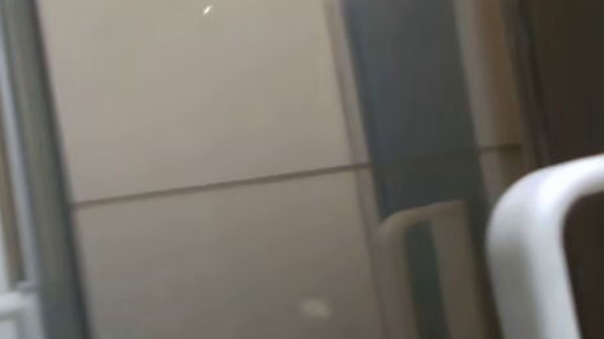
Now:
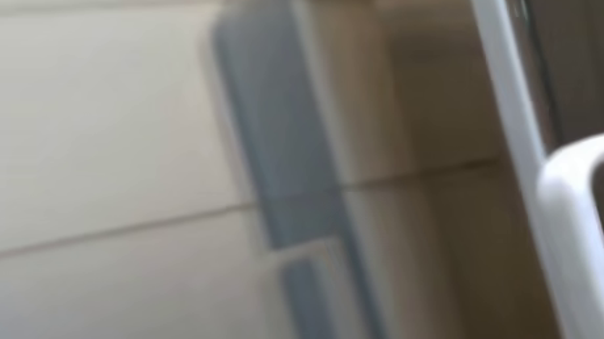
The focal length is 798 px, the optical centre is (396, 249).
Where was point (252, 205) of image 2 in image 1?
[365, 166]
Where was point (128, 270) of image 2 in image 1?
[241, 225]
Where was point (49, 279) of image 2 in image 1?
[165, 230]
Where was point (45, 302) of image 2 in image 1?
[161, 254]
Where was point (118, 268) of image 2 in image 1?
[232, 224]
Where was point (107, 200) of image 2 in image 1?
[224, 152]
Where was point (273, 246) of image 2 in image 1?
[382, 209]
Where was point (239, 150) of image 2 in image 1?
[355, 108]
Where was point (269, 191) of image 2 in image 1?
[382, 152]
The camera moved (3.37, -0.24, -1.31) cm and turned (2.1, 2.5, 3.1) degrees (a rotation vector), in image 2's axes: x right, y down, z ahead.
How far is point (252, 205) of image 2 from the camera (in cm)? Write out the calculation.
In image 1: (365, 166)
Lens distortion: small
Corrected for the turn = (365, 166) rotated by (-2.1, -2.5, -3.1) degrees = (327, 198)
Disparity in x = 327 - 252 = 75 px
Pixels from centre = 327 - 396 = -69 px
Depth = (focal length * move right - pixels from centre * move ahead) / disparity = (798 * 3.37 - (-69) * (-1.31)) / 75 = (2689.26 - 90.39) / 75 = 2598.87 / 75 = 34.7 cm
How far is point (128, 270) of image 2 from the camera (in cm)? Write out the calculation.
In image 1: (241, 225)
Lens distortion: small
Corrected for the turn = (241, 225) rotated by (-2.1, -2.5, -3.1) degrees = (204, 264)
Disparity in x = 204 - 128 = 76 px
Pixels from centre = 204 - 396 = -192 px
Depth = (focal length * move right - pixels from centre * move ahead) / disparity = (798 * 3.37 - (-192) * (-1.31)) / 76 = (2689.26 - 251.52) / 76 = 2437.74 / 76 = 32.1 cm
